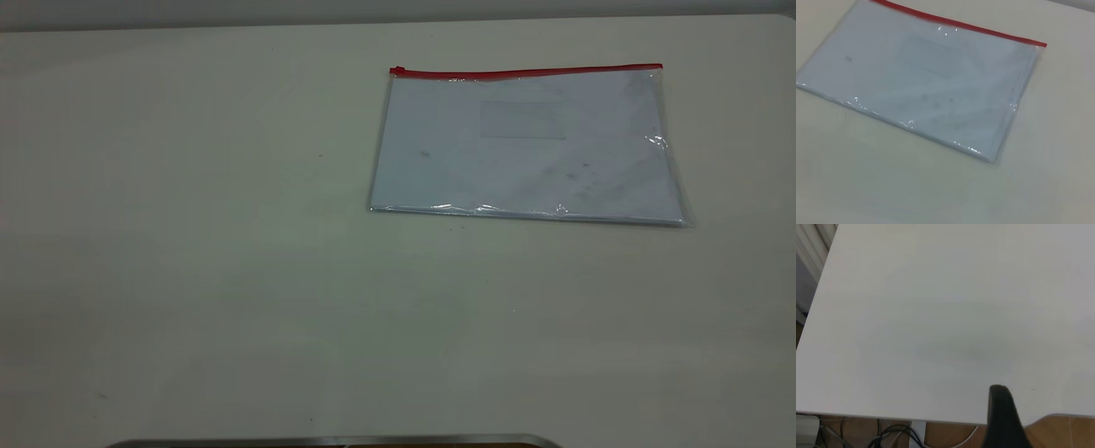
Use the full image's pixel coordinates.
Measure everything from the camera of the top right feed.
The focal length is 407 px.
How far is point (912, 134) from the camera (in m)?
0.559
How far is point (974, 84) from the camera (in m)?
0.613
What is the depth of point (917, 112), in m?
0.578
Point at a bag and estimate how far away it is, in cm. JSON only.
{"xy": [918, 82], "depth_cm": 60.9}
